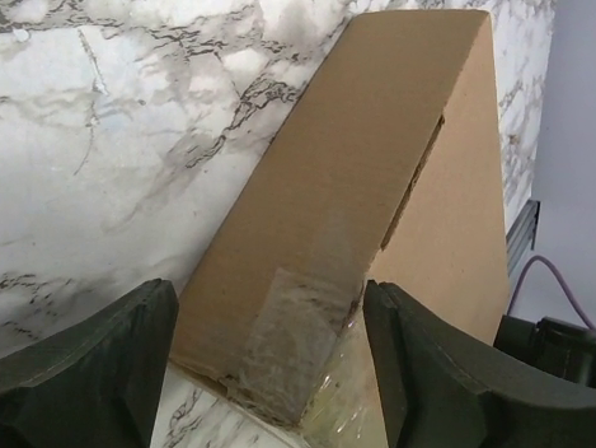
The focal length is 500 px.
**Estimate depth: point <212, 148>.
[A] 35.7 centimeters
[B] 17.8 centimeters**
[B] 17.8 centimeters

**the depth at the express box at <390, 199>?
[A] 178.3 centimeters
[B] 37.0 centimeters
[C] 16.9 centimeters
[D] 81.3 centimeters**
[C] 16.9 centimeters

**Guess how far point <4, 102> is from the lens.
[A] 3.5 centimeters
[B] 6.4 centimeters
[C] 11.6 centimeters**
[C] 11.6 centimeters

